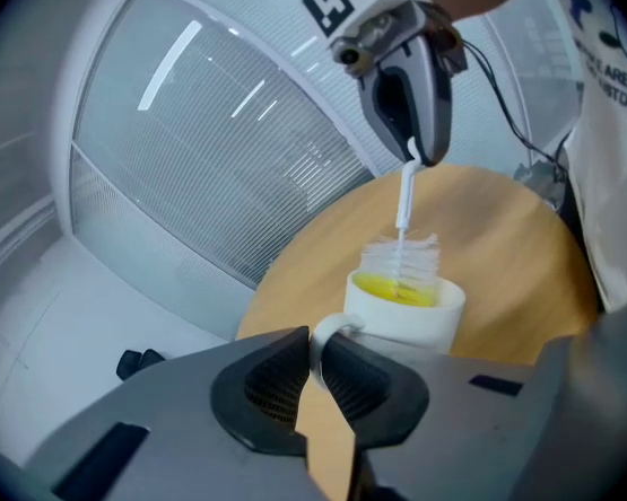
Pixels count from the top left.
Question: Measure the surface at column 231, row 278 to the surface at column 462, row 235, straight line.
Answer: They're about 1.223 metres apart.

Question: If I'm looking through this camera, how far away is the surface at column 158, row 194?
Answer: About 0.744 metres.

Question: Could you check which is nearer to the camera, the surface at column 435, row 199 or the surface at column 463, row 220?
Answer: Pretty sure it's the surface at column 463, row 220.

